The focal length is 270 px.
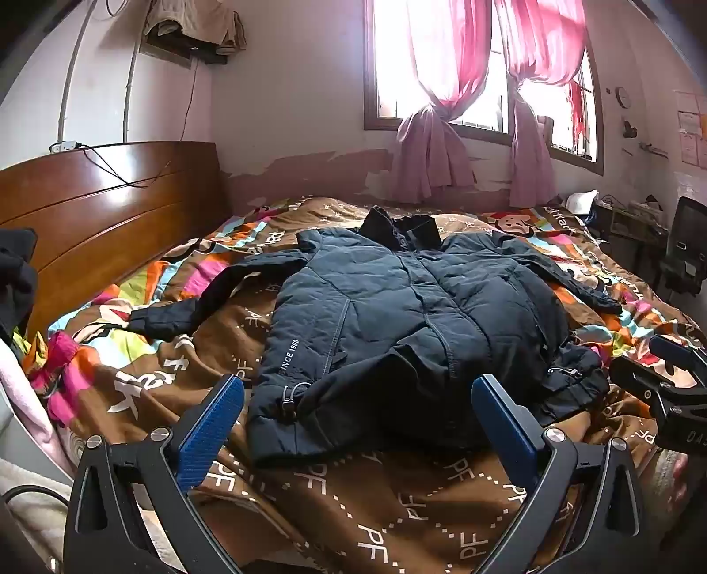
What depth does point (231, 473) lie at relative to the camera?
0.174 meters

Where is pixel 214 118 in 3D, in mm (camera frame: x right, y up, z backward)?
(-839, 1070, -1196)

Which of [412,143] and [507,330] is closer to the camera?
[507,330]

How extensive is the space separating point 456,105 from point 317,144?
82.7 centimetres

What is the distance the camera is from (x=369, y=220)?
0.711 meters

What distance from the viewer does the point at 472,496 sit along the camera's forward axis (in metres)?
0.179

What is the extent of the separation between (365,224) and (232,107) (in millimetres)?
1272

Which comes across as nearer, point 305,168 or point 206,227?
point 206,227

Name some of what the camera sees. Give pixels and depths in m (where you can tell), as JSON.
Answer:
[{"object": "wooden headboard", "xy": [110, 212]}, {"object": "dark navy padded jacket", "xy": [397, 309], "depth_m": 0.394}]

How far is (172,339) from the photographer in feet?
1.367

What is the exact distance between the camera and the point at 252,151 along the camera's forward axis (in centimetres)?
132.3

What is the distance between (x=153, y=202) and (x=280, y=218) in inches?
21.78

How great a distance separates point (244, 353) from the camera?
1.183 feet

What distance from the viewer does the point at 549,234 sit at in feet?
3.550

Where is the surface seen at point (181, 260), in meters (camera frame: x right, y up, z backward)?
(-0.535, 0.113, -0.704)

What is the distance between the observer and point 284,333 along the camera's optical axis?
1.024 ft

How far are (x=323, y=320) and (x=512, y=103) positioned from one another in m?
1.760

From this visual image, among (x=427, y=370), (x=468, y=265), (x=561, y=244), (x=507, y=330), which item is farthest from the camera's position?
(x=561, y=244)
